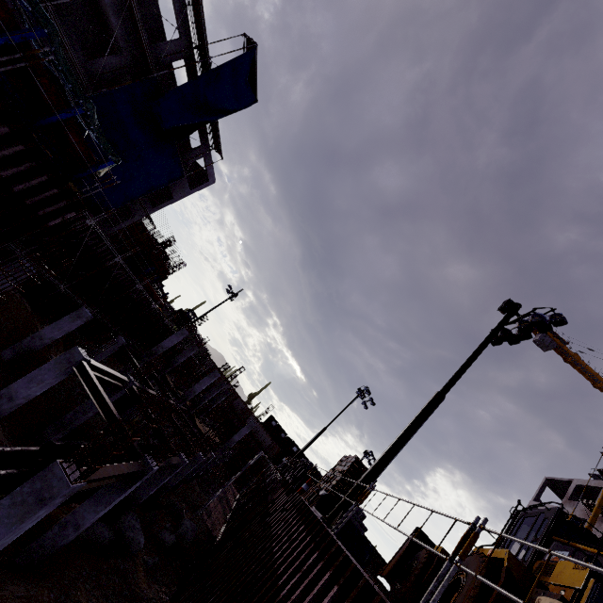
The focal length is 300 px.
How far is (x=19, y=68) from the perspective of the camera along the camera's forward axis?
764cm

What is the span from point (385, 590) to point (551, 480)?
3586 cm

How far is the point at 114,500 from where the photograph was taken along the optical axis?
9719 millimetres

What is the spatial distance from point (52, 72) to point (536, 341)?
6511 cm

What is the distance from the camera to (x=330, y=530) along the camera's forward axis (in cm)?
658

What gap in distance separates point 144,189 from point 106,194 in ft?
9.31

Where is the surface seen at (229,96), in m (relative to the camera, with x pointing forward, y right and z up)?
(23.16, -5.54, 15.74)

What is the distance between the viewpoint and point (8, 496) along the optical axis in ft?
18.3

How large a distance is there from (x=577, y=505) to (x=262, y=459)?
39.8 meters

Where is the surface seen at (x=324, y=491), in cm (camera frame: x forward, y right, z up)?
(1234, 94, -777)

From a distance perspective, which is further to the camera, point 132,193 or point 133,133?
point 132,193

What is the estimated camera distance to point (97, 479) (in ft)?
23.3

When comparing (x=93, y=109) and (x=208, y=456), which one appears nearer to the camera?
(x=93, y=109)

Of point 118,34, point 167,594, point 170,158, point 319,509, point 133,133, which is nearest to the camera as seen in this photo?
point 319,509

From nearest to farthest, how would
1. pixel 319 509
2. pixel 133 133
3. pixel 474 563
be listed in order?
pixel 474 563 < pixel 319 509 < pixel 133 133

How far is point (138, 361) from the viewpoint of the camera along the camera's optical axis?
85.3 ft

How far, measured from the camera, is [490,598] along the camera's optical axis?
4750 mm

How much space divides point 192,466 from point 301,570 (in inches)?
638

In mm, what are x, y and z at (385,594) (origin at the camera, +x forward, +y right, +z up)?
(52156, 14587, -50771)

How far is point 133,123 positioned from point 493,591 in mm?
26748

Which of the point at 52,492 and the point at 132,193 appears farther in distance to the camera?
the point at 132,193

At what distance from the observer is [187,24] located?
1966 cm

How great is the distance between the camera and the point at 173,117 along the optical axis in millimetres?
21203
